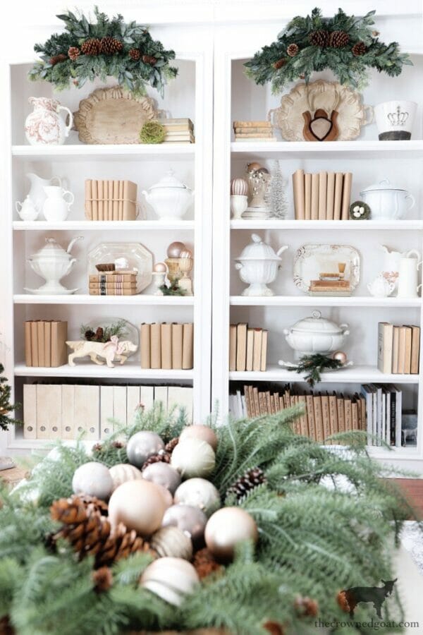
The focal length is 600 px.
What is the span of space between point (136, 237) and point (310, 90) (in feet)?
4.02

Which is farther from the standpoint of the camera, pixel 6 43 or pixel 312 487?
pixel 6 43

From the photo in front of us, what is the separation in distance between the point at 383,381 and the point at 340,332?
1.07 ft

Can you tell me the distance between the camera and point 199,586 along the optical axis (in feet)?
2.38

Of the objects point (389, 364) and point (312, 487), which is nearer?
point (312, 487)

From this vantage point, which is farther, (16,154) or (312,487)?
(16,154)

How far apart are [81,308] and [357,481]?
2608 mm

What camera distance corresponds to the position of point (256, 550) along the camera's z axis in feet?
2.74

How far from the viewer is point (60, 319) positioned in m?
3.44

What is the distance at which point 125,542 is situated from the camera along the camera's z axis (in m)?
0.78

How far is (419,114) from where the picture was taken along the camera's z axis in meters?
3.17

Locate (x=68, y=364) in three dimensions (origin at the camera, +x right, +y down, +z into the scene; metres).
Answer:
(-0.77, 0.25, 3.24)

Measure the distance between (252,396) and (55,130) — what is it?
172 centimetres

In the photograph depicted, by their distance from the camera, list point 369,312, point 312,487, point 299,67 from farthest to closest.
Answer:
1. point 369,312
2. point 299,67
3. point 312,487

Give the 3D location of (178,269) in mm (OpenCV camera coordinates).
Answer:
(-178, -253, 3189)

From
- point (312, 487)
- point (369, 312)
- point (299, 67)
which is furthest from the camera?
point (369, 312)

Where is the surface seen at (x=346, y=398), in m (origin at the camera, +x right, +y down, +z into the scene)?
(0.71, 0.43, 3.14)

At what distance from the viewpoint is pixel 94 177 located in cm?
339

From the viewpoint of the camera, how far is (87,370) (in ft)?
10.3

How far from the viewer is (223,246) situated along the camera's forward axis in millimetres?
3045

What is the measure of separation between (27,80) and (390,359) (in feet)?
8.12

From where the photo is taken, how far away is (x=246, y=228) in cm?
304

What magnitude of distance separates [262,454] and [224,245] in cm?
205
